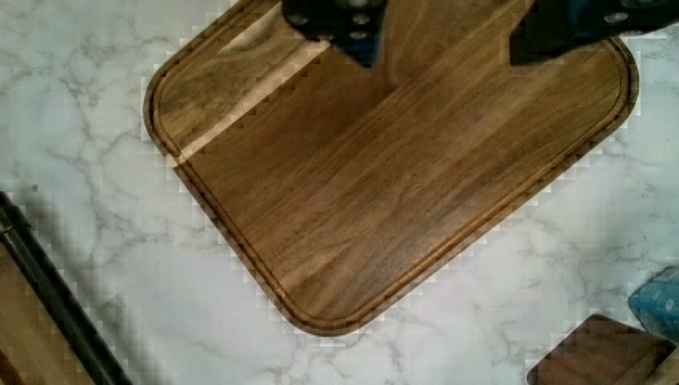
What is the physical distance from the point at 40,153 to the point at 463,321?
44.6 cm

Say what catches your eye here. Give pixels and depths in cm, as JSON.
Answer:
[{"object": "handle", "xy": [48, 295], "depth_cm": 39.1}, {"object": "tray", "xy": [385, 175], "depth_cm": 45.2}]

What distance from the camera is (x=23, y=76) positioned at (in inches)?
20.11

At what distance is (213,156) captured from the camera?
18.49 inches

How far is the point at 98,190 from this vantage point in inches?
19.34

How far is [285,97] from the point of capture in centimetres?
46.8

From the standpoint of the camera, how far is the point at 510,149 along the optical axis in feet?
1.466

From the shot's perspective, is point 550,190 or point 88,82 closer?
point 550,190

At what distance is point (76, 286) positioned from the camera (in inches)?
19.04

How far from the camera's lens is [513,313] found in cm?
44.8

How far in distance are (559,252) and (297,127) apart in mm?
267

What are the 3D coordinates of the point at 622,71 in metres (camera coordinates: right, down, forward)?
(0.250, -0.105, 0.451)

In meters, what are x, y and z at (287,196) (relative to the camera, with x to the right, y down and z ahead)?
(-0.056, 0.008, 0.459)

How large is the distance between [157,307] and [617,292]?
1.394ft

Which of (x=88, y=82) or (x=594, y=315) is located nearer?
(x=594, y=315)

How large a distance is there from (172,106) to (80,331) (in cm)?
21.5

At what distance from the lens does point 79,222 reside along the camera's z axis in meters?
0.490
